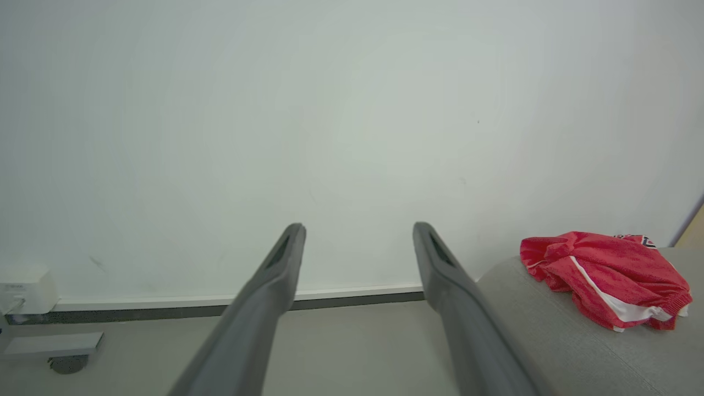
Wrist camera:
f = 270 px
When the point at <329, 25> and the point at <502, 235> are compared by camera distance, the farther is the point at <502, 235>.
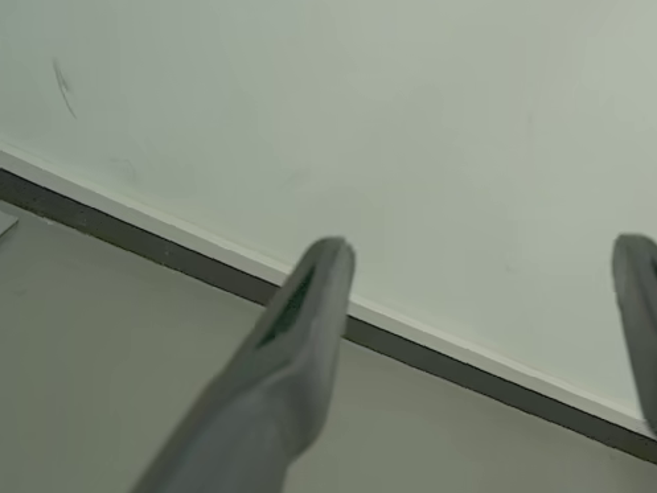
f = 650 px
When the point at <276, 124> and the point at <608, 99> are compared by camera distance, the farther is the point at <276, 124>.
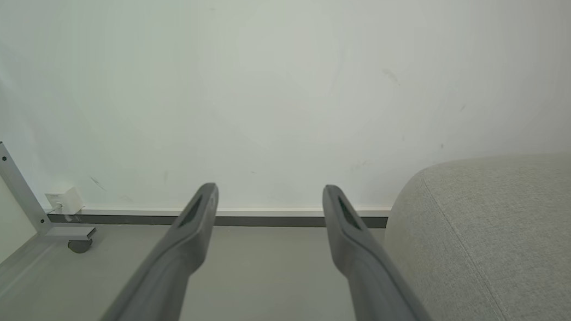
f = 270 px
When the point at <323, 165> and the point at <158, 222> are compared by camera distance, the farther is the point at <158, 222>.
